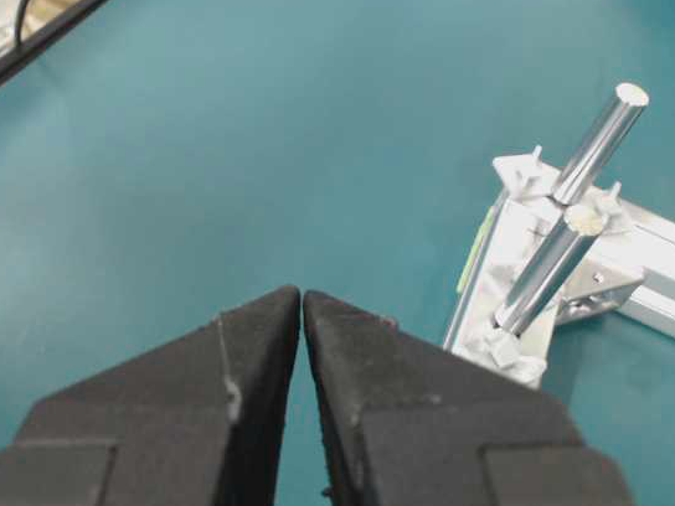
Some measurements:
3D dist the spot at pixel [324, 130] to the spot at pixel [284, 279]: 3.6 inches
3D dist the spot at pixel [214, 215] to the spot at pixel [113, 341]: 2.8 inches
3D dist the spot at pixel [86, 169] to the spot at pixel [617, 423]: 8.6 inches
